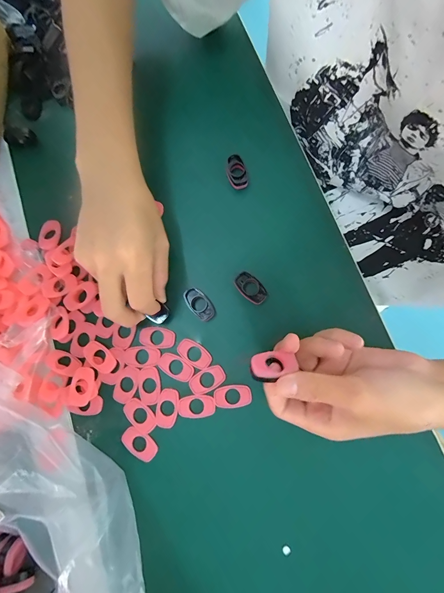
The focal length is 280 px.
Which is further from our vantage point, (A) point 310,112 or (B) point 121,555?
(A) point 310,112

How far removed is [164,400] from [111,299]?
0.101 meters

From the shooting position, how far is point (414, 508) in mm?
410

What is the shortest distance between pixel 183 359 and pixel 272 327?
9.3cm

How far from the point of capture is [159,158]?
30.9 centimetres

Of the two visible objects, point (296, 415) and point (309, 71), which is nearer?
point (296, 415)

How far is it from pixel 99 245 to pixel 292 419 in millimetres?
189

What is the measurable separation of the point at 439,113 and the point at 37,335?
0.366 m

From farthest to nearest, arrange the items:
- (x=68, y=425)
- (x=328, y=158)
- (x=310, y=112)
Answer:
(x=328, y=158) → (x=310, y=112) → (x=68, y=425)

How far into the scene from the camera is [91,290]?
0.871 ft

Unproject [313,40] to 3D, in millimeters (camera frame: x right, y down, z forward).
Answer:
(76, -210, 229)

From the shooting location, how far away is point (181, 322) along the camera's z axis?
0.268 metres

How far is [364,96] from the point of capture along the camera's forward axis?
253mm

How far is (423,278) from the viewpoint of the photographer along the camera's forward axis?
311 millimetres

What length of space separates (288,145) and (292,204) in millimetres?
59

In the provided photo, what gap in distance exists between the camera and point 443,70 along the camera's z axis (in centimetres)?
17.6

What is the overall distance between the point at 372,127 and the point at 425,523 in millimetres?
517

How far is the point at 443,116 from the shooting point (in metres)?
0.197

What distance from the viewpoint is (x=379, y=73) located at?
23.0 centimetres

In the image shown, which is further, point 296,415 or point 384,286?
point 384,286

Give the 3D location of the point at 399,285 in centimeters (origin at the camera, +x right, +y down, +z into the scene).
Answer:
(20.8, -1.3, 32.6)

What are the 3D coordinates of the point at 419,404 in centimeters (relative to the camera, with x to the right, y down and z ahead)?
(12.2, 6.7, 17.2)

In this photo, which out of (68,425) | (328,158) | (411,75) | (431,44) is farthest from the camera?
(328,158)
